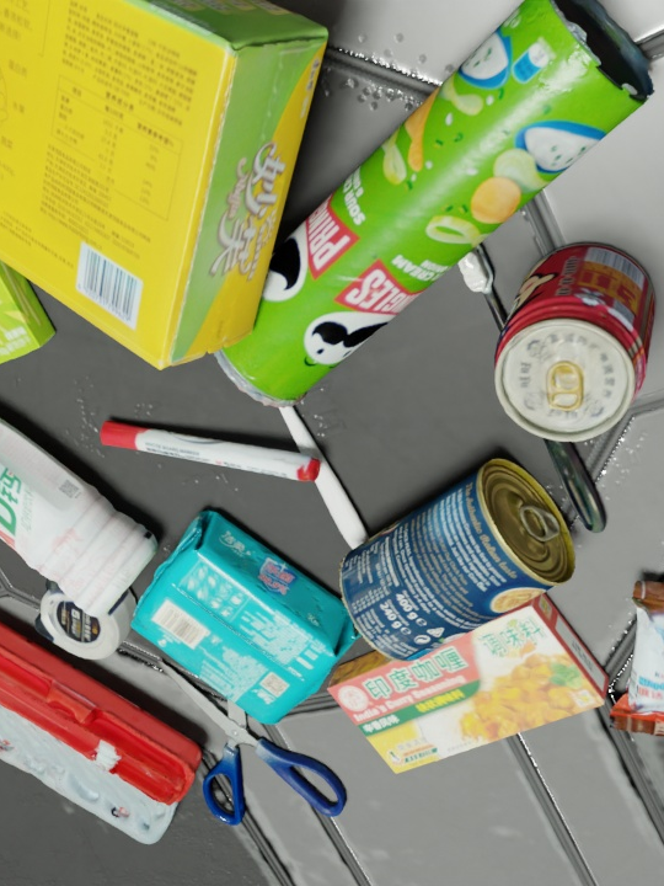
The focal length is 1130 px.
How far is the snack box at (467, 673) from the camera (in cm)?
70.0
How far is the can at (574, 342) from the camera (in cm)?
53.2
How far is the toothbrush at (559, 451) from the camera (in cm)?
59.6
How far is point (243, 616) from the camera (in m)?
0.702
